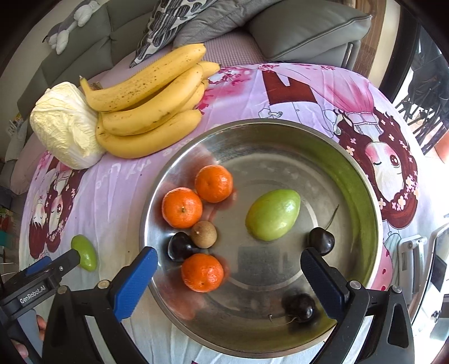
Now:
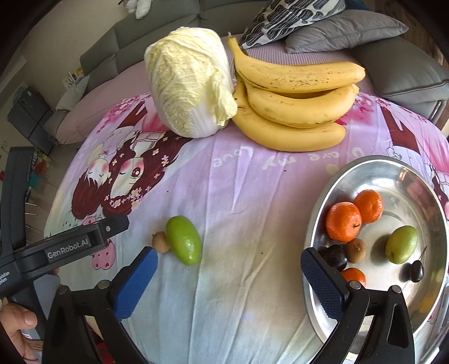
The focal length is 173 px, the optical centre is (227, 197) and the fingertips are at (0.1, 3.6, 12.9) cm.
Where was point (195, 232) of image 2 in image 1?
[90, 245]
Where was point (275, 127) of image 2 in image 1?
[128, 139]
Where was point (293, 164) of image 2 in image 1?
[148, 166]
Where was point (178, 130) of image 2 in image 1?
[73, 167]
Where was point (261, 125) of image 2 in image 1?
[116, 142]
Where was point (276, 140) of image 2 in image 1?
[131, 151]
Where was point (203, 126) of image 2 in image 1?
[83, 159]
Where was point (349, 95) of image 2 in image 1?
[190, 78]
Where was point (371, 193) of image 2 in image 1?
[206, 169]
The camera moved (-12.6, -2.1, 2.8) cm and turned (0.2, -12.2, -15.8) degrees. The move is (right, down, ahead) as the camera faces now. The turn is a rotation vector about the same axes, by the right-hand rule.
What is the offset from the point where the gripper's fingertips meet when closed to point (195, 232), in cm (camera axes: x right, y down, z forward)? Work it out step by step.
Same point in image 1: (90, 245)
Lens distortion: too large to triangulate
Depth ≈ 17.6 cm
Right of the camera ≈ -3.4 cm
Down from the camera ≈ 3.7 cm
Offset = (right, down, depth) - fingertips = (-3.4, 3.7, 17.6) - (0.1, 3.6, 12.9) = (-3.5, 0.1, 4.7) cm
If I closed now, would that point be between the fingertips? no
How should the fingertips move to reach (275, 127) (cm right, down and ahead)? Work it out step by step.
Same point in image 1: (128, 139)
Lens distortion: too large to triangulate
Depth ≈ 19.6 cm
Right of the camera ≈ 6.0 cm
Down from the camera ≈ -8.8 cm
Offset = (right, down, depth) - fingertips = (6.0, -8.8, 19.6) - (0.1, 3.6, 12.9) = (5.9, -12.4, 6.7) cm
If I closed now, would that point be between the fingertips? no
